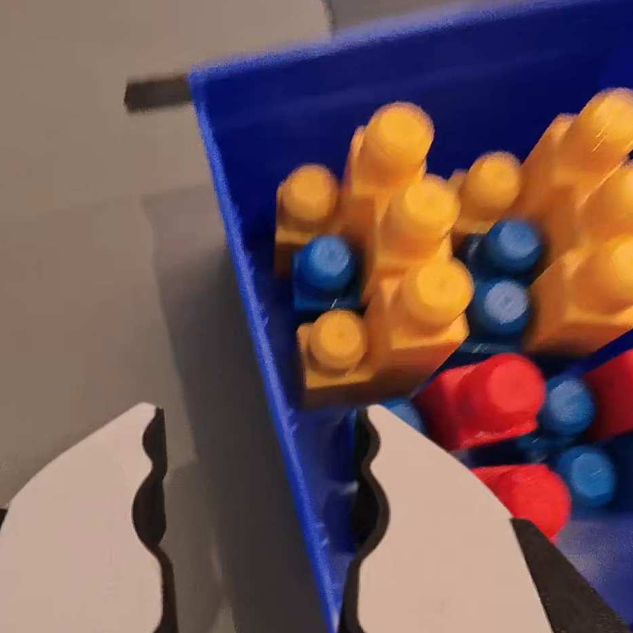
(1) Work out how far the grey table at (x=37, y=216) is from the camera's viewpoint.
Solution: about 0.33 m
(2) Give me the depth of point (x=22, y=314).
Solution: about 0.30 m
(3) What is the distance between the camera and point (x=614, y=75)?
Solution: about 0.31 m
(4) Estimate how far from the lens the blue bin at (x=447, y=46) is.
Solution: about 0.28 m
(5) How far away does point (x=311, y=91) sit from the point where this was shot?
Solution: about 0.27 m
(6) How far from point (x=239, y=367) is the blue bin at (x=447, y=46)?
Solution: about 0.17 m
